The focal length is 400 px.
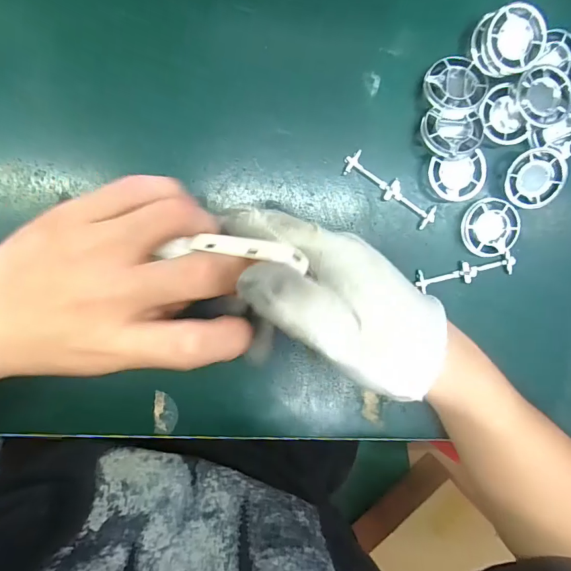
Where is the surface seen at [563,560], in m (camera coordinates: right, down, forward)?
(0.176, 0.174, 0.253)

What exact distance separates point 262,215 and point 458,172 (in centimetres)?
14.4

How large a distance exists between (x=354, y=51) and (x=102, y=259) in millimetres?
206

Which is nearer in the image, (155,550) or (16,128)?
(16,128)

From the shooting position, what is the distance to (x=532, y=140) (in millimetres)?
263

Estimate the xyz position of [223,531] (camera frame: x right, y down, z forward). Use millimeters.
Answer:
(-41, 165, 268)

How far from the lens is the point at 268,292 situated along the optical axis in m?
0.15

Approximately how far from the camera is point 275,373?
0.29 meters

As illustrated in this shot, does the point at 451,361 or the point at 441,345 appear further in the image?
the point at 451,361

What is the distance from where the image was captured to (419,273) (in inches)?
10.89

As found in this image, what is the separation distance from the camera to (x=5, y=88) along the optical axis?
0.25 metres

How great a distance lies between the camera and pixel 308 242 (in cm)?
19.5

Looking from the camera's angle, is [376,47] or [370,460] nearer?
[376,47]

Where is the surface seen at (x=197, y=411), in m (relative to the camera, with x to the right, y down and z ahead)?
(-0.062, 0.089, 0.284)

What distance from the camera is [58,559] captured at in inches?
10.79

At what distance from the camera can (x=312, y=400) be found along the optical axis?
28.8cm

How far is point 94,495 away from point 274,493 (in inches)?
5.92

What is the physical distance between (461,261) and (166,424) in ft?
0.77

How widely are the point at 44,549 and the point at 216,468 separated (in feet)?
0.41

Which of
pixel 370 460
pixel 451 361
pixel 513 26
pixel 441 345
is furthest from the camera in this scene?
pixel 370 460

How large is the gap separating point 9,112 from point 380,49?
0.779 ft

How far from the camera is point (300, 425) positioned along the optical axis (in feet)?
0.96

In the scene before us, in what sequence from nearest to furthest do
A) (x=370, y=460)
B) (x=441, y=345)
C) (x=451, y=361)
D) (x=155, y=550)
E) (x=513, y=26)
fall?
(x=441, y=345), (x=451, y=361), (x=513, y=26), (x=155, y=550), (x=370, y=460)
